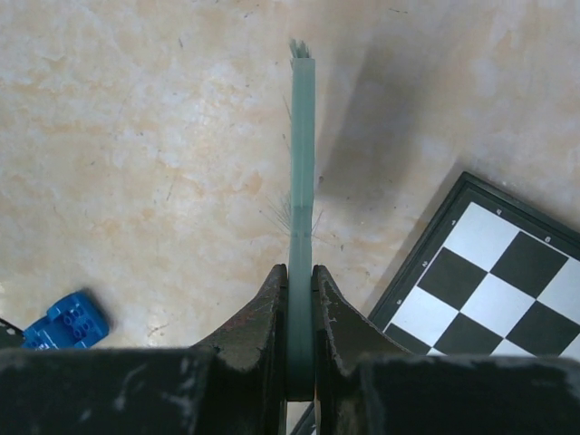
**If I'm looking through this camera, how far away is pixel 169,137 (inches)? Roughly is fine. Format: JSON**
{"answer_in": 13}

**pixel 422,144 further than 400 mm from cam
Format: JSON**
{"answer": false}

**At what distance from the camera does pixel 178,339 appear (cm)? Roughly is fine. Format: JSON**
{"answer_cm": 39}

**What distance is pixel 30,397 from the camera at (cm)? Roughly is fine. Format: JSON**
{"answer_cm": 3}

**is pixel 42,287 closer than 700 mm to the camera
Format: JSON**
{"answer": true}

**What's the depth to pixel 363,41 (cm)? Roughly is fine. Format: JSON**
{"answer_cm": 27}

